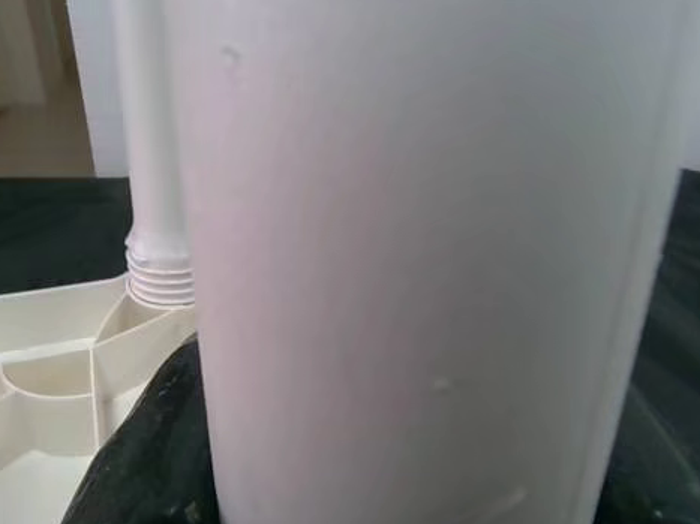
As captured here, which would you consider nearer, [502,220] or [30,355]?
[502,220]

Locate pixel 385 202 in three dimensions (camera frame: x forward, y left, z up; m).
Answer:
(0.053, -0.003, 0.005)

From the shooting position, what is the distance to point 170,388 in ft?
0.219

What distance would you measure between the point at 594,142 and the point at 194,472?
0.047 m

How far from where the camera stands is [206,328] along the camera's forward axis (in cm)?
5.8

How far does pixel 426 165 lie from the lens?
52mm

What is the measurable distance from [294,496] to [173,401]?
19mm

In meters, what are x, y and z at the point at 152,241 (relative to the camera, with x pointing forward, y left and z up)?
(0.211, 0.070, 0.007)

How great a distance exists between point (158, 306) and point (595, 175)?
188 mm

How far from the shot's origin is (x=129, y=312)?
23.5cm

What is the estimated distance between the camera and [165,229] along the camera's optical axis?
0.211 metres

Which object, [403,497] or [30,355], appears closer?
[403,497]

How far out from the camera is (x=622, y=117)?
2.08 inches

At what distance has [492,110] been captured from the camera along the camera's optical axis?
0.050 m

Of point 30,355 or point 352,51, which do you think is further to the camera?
point 30,355

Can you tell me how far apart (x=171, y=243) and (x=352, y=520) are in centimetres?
17.3

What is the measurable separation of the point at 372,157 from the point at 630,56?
0.073 ft

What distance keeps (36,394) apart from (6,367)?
1.8cm

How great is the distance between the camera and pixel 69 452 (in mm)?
205

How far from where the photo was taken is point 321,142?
0.052m

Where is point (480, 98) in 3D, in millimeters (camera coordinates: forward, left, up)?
(50, -11, 13)
